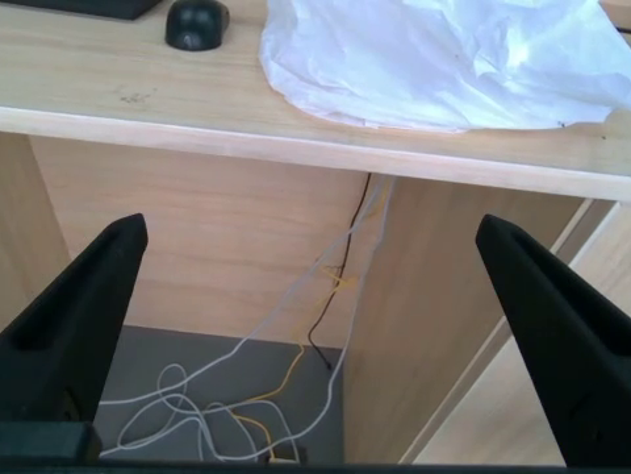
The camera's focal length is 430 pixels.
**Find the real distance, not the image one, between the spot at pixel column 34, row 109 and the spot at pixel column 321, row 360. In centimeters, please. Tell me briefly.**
It comes to 104.4 cm.

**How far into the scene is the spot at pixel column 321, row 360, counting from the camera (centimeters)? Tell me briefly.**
It's 119.8 cm away.

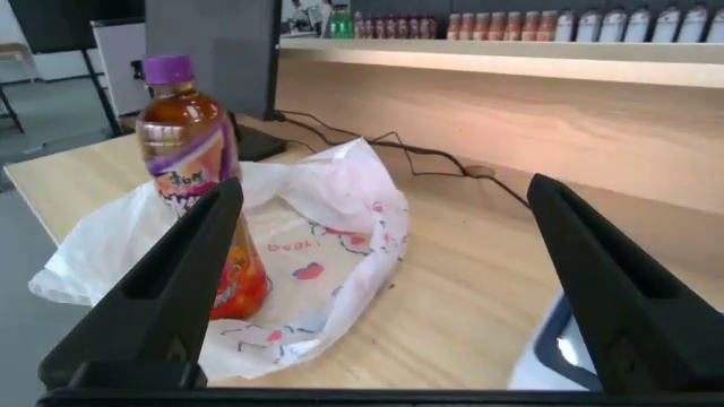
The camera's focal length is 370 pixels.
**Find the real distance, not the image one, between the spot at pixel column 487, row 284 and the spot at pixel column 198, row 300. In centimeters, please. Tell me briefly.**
It comes to 28.1 cm.

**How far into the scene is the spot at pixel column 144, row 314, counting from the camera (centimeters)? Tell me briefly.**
It's 7.1 cm away.

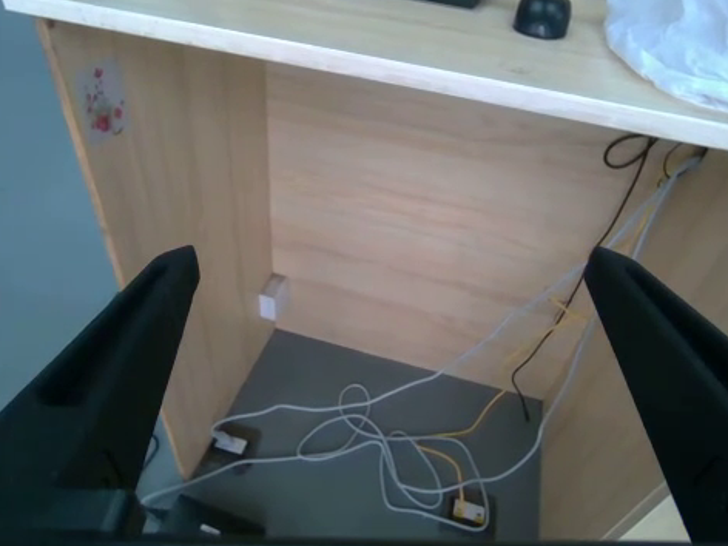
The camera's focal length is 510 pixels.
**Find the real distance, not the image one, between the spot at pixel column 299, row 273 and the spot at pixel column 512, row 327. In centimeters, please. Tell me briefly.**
It comes to 50.1 cm.

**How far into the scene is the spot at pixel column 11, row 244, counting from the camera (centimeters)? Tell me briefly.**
It's 147.8 cm away.

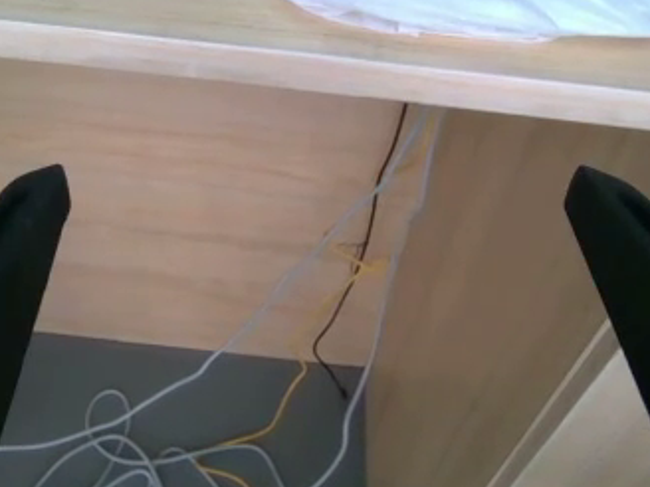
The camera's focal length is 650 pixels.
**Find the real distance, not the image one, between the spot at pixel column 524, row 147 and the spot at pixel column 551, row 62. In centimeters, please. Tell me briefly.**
It comes to 30.9 cm.

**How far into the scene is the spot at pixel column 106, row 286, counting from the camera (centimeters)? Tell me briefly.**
It's 111.6 cm away.

